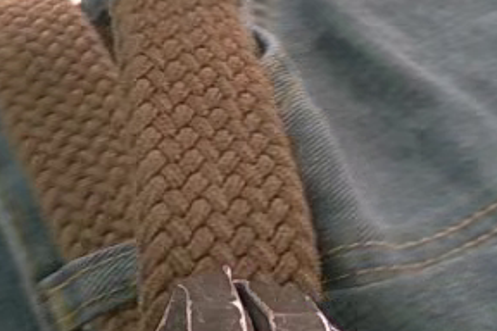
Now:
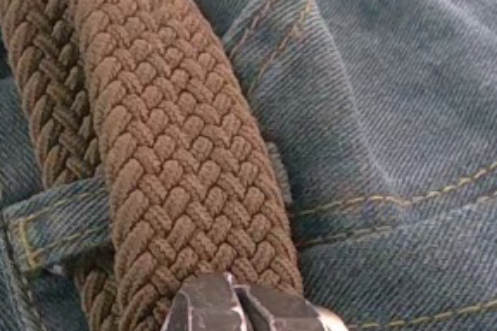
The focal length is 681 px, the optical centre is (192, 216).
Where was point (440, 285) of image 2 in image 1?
[435, 329]
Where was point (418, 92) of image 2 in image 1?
[405, 154]
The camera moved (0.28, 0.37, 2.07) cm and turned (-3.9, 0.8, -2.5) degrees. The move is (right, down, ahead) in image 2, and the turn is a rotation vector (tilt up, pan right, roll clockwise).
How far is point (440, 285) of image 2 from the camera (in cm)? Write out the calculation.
Same point in image 1: (435, 329)
Lens distortion: small
Corrected for the turn = (435, 329) rotated by (3.9, -0.8, 2.5) degrees = (418, 292)
Shift in x = 418 - 440 = -22 px
Pixels from centre = 418 - 192 = 226 px
Depth = (focal length * move right - pixels from centre * move ahead) / shift = (681 * 0.28 - 226 * 2.07) / (-22) = (190.68 - 467.82) / (-22) = -277.14 / (-22) = 12.6 cm
